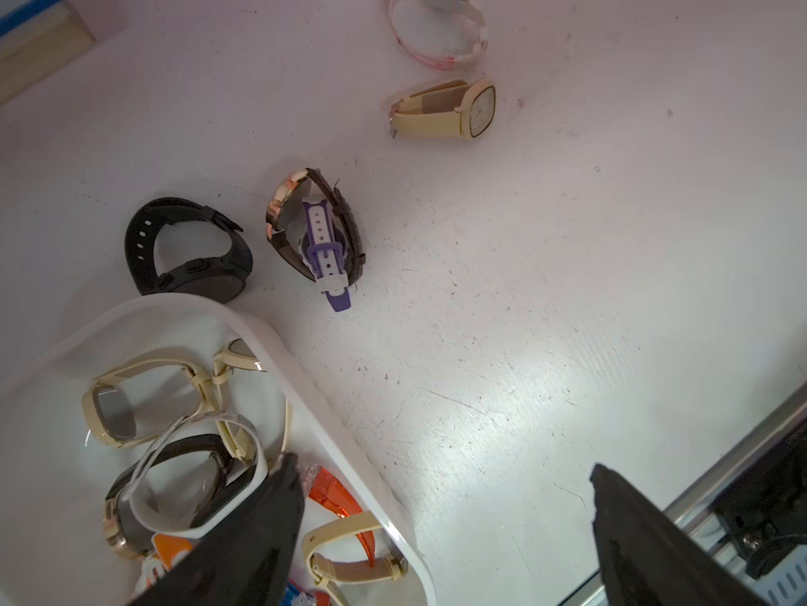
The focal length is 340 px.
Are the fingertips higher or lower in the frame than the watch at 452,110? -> Lower
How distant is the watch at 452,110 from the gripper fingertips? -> Approx. 22.5cm
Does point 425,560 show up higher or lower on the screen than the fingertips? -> Lower
